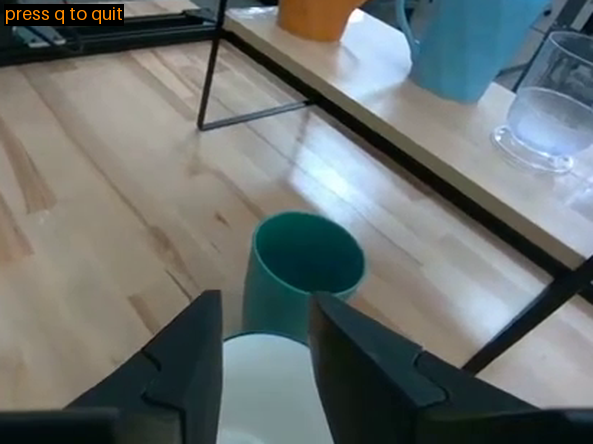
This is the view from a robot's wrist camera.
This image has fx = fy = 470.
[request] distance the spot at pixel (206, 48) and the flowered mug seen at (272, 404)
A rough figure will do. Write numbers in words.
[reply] six hundred fifty-seven millimetres
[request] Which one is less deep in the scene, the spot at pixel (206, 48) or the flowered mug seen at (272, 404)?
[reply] the flowered mug seen at (272, 404)
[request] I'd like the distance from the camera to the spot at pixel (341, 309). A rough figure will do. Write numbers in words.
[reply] ninety-eight millimetres
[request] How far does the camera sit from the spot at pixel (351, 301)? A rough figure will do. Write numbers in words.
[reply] four hundred thirty-nine millimetres
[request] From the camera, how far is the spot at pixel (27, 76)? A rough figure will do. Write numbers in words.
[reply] five hundred sixty-one millimetres
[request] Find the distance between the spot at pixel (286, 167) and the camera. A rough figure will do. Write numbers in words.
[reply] five hundred sixty-eight millimetres
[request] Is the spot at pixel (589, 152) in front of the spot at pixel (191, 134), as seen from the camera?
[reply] yes
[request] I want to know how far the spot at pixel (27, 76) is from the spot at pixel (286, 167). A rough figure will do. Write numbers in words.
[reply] three hundred fifty-two millimetres
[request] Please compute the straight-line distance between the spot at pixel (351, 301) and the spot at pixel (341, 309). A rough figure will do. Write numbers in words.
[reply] three hundred forty-eight millimetres
